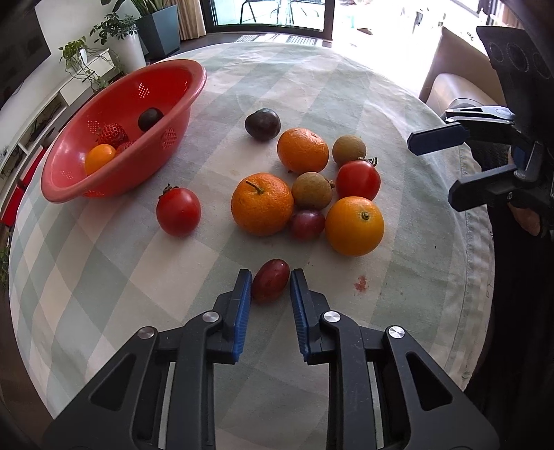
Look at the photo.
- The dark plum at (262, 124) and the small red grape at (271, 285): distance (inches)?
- Around 5.0 inches, point to point.
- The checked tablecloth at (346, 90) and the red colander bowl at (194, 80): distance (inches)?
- Around 7.1 inches, point to point.
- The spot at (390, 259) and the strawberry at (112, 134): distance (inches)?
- Around 11.4 inches, point to point.
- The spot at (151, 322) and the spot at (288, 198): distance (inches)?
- Around 4.9 inches, point to point.
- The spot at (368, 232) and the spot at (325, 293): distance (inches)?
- Around 1.8 inches, point to point.
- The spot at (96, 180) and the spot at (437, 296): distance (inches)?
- Around 9.7 inches, point to point.
